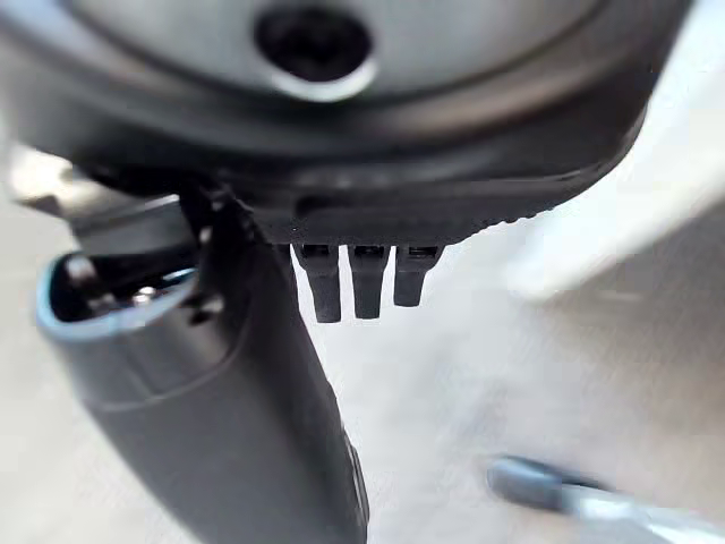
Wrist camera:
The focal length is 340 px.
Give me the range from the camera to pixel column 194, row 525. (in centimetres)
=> Approximately 7.0 cm.
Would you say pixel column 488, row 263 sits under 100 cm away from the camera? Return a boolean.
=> true
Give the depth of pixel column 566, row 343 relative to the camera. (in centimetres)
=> Depth: 49.1 cm.
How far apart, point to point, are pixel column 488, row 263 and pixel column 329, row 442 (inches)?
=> It's about 19.0 in.
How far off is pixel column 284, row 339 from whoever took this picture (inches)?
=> Roughly 2.9 in.
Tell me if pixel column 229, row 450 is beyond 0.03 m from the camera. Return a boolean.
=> true
